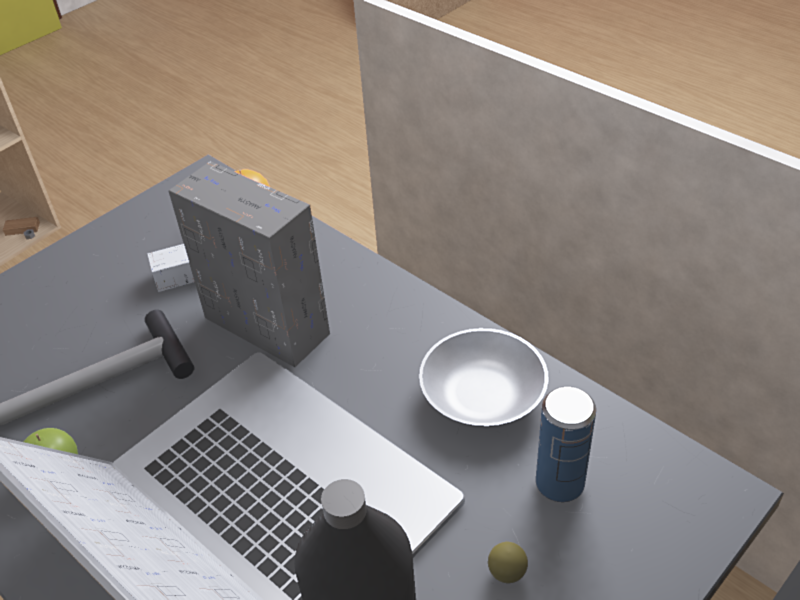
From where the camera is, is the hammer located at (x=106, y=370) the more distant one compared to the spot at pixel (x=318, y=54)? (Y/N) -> N
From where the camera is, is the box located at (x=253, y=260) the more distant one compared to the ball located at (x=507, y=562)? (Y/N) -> Y
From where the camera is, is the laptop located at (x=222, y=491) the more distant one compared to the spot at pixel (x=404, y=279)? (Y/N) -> N
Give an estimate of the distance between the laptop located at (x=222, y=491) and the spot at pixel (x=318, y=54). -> It comes to 2433 mm.
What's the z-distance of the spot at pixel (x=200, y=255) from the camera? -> The camera is 1096 mm from the spot at pixel (x=200, y=255).
